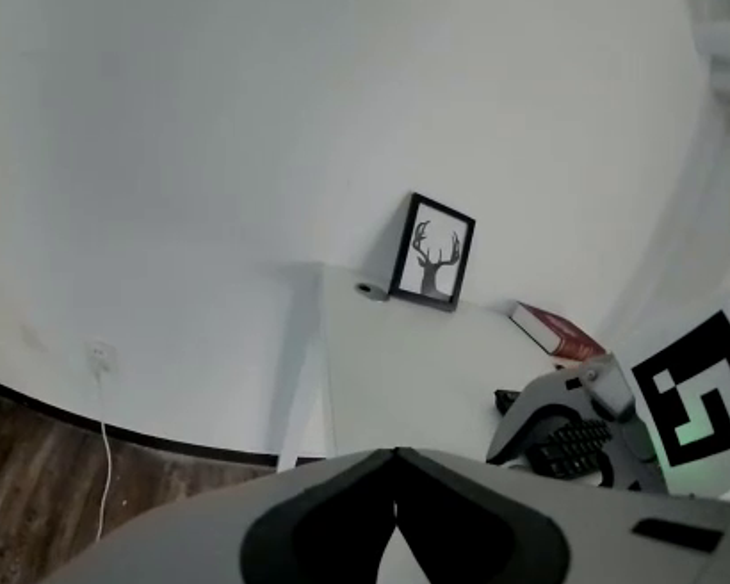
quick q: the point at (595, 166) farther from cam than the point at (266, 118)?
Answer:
Yep.
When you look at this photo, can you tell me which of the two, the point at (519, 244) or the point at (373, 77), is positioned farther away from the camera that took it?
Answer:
The point at (519, 244).
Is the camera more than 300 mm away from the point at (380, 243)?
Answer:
Yep.
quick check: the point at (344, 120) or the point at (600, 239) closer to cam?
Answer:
The point at (344, 120).
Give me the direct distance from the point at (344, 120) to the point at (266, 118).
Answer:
Around 131 mm.
